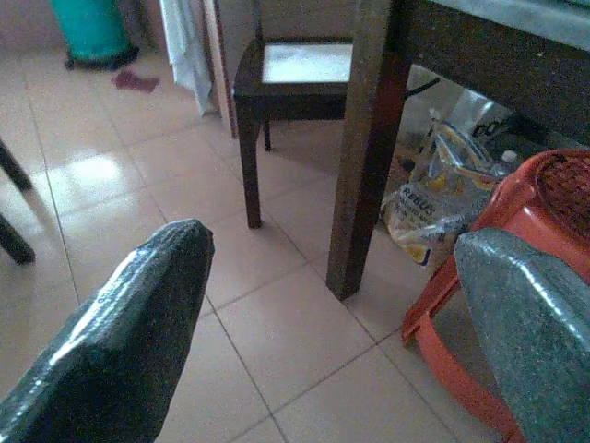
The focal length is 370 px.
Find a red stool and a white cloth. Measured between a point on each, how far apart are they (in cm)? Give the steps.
Red stool: at (539, 203), depth ≈ 48.9 cm
White cloth: at (182, 41), depth ≈ 125.7 cm
Gap in the image plane ≈ 91.0 cm
Depth gap = 125.7 − 48.9 = 76.8 cm
Distance = √(gap in the image plane² + depth gap²) = √(91.0² + 76.8²) = 119.1 cm
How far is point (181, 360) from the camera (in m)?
0.081
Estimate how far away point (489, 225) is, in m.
0.575
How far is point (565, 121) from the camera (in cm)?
33.0
